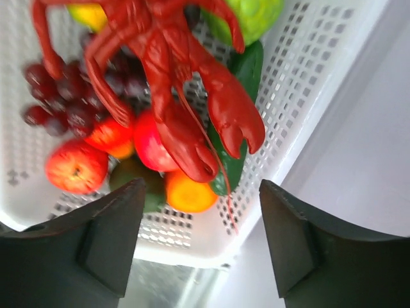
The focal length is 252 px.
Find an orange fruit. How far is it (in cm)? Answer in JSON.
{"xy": [187, 192], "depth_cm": 29.7}
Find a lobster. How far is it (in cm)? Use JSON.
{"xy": [173, 83], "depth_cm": 20.9}
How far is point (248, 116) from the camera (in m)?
0.235
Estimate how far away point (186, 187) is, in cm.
29.4
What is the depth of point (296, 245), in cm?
8.8
